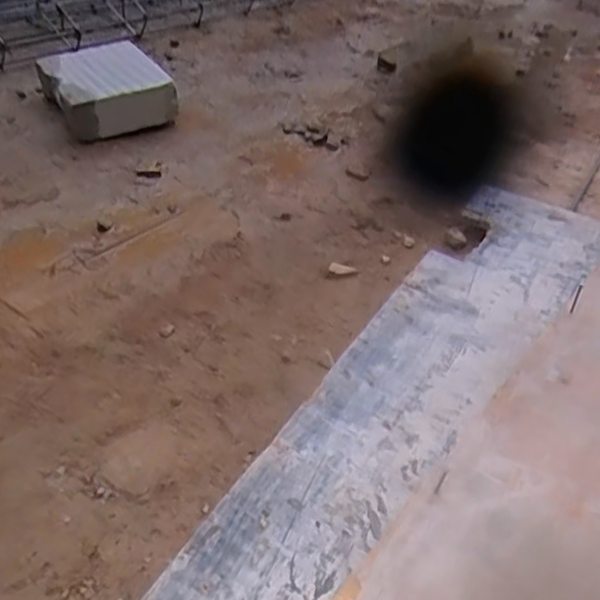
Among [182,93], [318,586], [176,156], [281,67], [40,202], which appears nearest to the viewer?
[318,586]

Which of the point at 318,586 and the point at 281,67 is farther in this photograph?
the point at 281,67

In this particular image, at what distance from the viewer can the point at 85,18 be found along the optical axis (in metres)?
1.68

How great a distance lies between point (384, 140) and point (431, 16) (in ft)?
3.57

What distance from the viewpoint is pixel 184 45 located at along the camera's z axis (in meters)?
1.55

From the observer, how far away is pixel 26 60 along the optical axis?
1358 mm

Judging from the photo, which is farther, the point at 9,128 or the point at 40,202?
the point at 9,128

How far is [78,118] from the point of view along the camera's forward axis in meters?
1.10

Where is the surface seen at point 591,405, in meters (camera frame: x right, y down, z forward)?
(0.294, 0.106, 0.619)

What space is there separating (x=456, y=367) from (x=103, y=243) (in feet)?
1.70

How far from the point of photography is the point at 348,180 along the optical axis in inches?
41.81

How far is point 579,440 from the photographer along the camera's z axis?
585 millimetres

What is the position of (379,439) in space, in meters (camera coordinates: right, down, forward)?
(0.077, 0.135, 0.594)

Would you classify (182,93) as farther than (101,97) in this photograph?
Yes

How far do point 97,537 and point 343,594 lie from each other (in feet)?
0.72

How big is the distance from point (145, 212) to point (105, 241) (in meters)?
0.09

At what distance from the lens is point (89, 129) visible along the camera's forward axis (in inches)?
43.51

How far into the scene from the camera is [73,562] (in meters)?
0.51

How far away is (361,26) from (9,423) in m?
1.66

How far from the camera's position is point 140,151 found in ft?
3.58

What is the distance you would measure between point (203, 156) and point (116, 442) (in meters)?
0.64

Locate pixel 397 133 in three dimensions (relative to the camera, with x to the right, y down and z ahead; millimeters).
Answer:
(204, -346, 1279)

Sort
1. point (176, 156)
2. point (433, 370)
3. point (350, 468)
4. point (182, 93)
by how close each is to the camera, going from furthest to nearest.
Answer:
point (182, 93)
point (176, 156)
point (433, 370)
point (350, 468)
